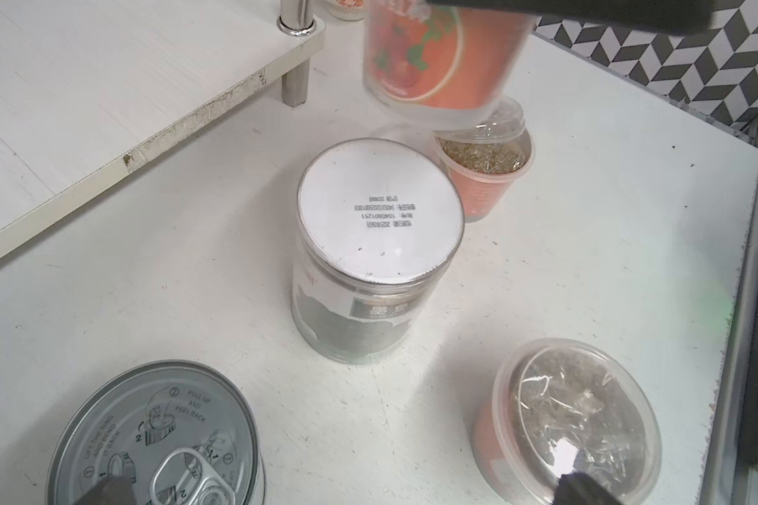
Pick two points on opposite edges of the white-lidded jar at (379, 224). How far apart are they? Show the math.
True size ≈ 12.0 cm
Opposite edges: (371, 362), (384, 139)
Size in the image = √((384 - 371)² + (362 - 139)²) = 223 px
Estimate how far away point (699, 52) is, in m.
0.479
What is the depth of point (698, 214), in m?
0.372
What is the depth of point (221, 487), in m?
0.160
